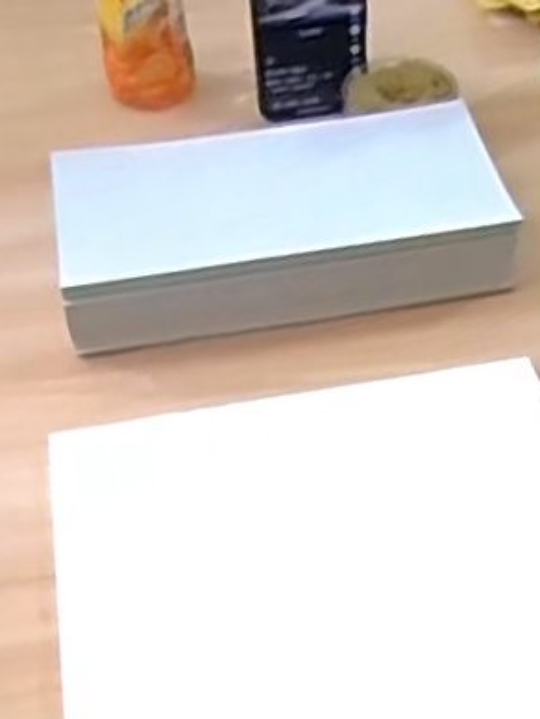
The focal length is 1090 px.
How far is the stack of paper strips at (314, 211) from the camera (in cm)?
65.5
